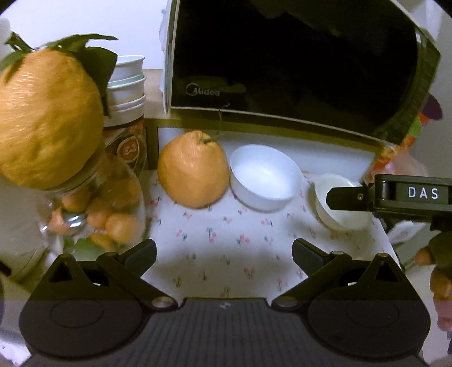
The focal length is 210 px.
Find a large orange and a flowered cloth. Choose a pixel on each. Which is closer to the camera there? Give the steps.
Large orange: at (193, 169), depth ≈ 23.5 cm
Flowered cloth: at (226, 240), depth ≈ 25.9 cm
Depths: 23.5 < 25.9
Answer: large orange
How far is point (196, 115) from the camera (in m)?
0.303
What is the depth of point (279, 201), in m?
0.265
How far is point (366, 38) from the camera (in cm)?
16.3
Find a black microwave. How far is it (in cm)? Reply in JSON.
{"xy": [282, 61], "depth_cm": 19.9}
